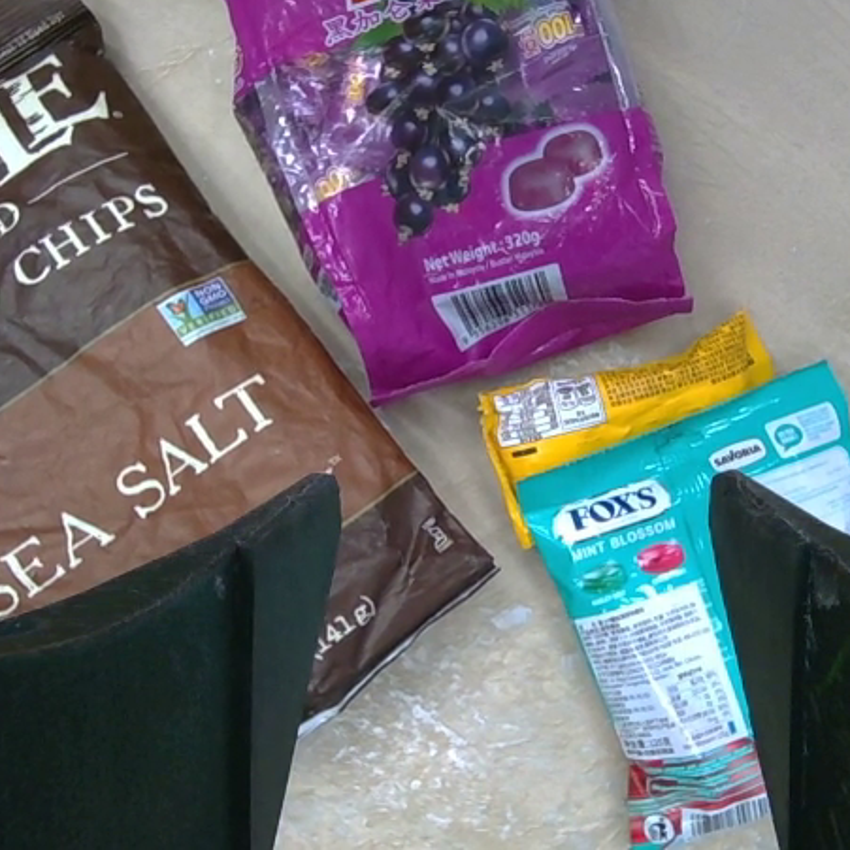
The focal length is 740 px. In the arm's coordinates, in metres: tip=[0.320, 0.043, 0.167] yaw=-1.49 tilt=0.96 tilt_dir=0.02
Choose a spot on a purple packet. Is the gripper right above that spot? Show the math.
Purple packet: at (481, 213)
Spot straight below the gripper: (497, 471)
Gap right in the picture ≈ -0.007 m
Gap up in the picture ≈ 0.090 m
Picture right, in the arm's axes = (cos(yaw), sin(yaw)) = (cos(-1.49), sin(-1.49)) = (0.081, -0.997)
Picture up, in the arm's axes = (-sin(yaw), cos(yaw)) = (0.997, 0.081)
Move = gap right * picture right + gap up * picture up = -0.007 * (0.081, -0.997) + 0.090 * (0.997, 0.081) = (0.089, 0.014) m
New position = tip + move = (0.320, 0.043) + (0.089, 0.014) = (0.409, 0.057) m
Distance to move = sqrt(0.089^2 + 0.014^2) = 0.090 m
Lined up (within 0.02 m)? 0.090 >= 0.02, so no
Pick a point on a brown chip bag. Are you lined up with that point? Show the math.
Brown chip bag: at (121, 387)
Spot straight below the gripper: (497, 471)
Gap right in the picture ≈ -0.129 m
Gap up in the picture ≈ 0.031 m
Picture right, in the arm's axes = (cos(yaw), sin(yaw)) = (cos(-1.49), sin(-1.49)) = (0.081, -0.997)
Picture up, in the arm's axes = (-sin(yaw), cos(yaw)) = (0.997, 0.081)
Move = gap right * picture right + gap up * picture up = -0.129 * (0.081, -0.997) + 0.031 * (0.997, 0.081) = (0.020, 0.131) m
New position = tip + move = (0.320, 0.043) + (0.020, 0.131) = (0.340, 0.174) m
Distance to move = sqrt(0.020^2 + 0.131^2) = 0.133 m
Lined up (within 0.02 m)? 0.133 >= 0.02, so no
